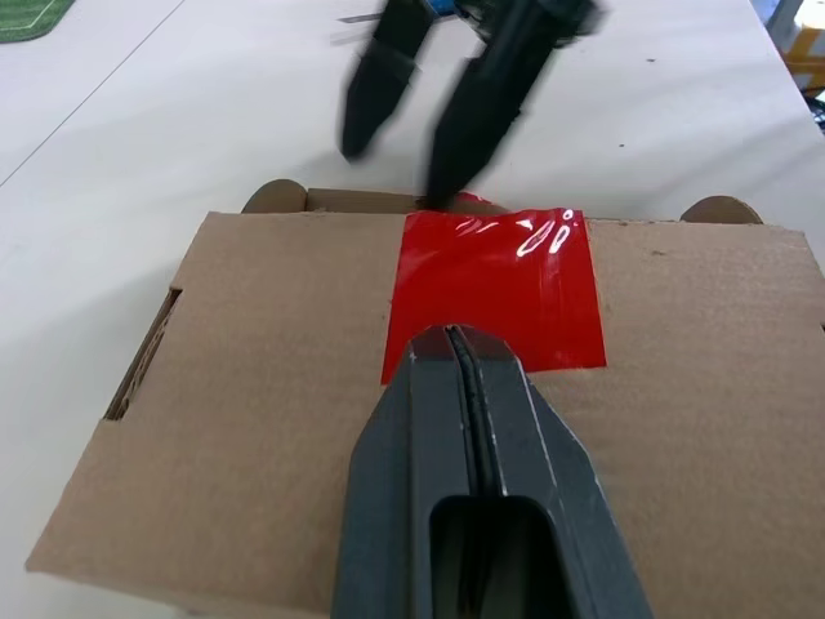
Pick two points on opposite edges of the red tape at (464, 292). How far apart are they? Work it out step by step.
True size ≈ 4.6 cm
Edge pixels: (392, 299), (596, 282)
Size in pixels = √((596 − 392)² + (299 − 282)²) = 205 px
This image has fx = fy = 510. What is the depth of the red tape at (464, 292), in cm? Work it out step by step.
Depth = focal length × true size / size in pixels = 510 × 4.6 / 205 = 11.4 cm
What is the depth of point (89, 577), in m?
0.08
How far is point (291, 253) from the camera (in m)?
0.13
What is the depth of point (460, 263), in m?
0.12
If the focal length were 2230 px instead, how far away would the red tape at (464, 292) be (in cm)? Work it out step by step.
Depth = focal length × true size / size in pixels = 2230 × 4.6 / 205 = 50.0 cm
